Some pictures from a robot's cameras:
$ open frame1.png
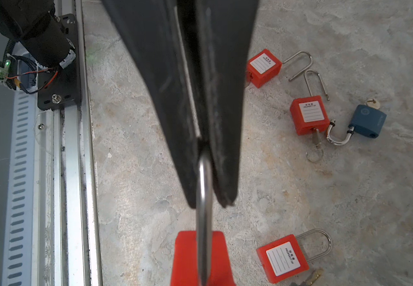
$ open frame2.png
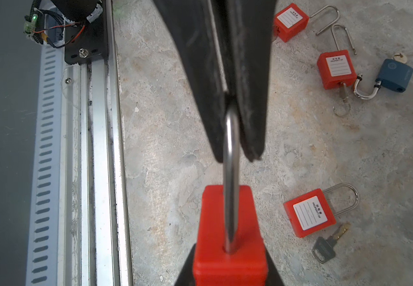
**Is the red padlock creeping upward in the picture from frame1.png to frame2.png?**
yes

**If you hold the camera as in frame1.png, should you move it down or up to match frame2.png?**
down

